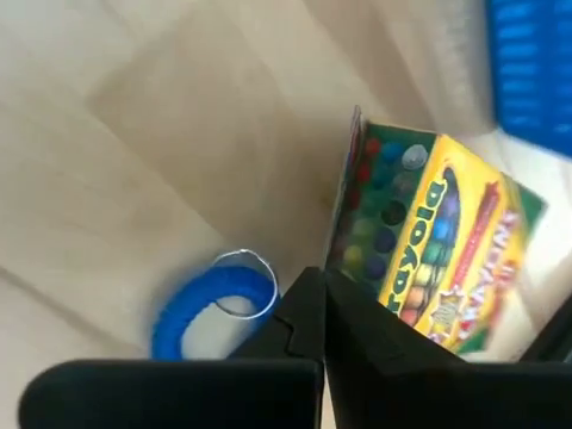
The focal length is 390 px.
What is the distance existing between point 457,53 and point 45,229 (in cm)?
15.7

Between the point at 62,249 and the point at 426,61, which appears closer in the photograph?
the point at 62,249

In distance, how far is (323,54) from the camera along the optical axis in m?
0.127

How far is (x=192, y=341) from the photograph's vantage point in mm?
133

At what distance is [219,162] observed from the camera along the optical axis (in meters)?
0.121

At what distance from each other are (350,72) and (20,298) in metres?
0.122

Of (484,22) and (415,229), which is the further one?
(484,22)

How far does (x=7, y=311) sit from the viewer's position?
0.105 meters

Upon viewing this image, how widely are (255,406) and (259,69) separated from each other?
0.105 meters

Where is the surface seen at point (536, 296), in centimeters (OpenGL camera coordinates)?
(15.3, -5.0, -23.1)

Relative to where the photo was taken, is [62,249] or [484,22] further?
[484,22]

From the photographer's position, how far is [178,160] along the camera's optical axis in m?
0.115

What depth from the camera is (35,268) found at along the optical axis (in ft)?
0.346

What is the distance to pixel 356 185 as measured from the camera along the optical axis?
0.430 ft

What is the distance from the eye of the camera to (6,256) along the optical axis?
10.2 centimetres

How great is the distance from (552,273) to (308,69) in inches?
8.19

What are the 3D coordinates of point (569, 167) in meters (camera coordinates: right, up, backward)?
(0.158, 0.026, -0.212)
